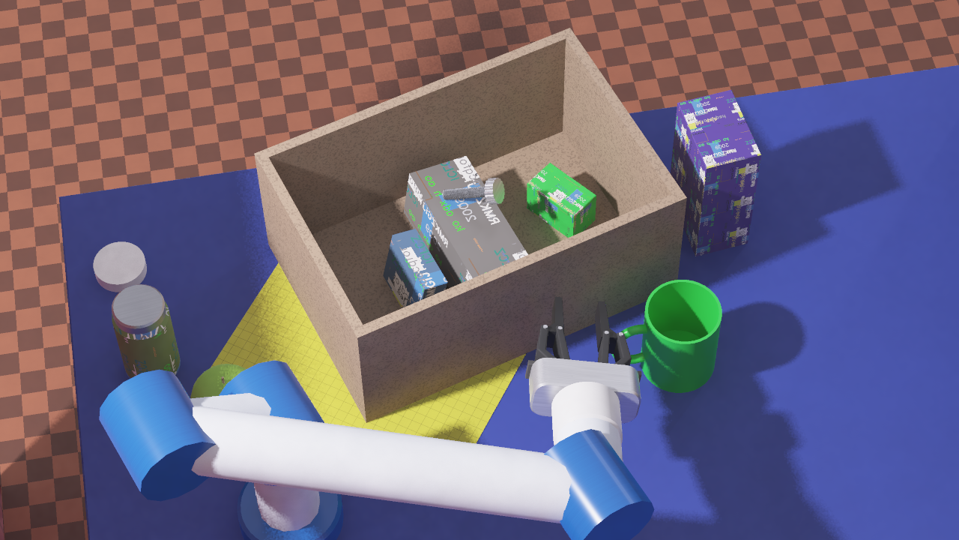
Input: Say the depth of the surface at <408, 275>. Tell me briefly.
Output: The camera is 7.9 feet from the surface at <408, 275>.
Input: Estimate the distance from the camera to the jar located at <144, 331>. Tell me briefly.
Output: It's about 7.6 feet away.
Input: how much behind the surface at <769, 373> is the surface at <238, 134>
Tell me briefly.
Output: 3.3 feet, approximately.
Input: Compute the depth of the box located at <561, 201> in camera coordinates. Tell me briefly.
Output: Close to 8.1 feet.
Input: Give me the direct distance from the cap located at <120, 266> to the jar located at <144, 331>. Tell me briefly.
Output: The distance is about 0.6 feet.
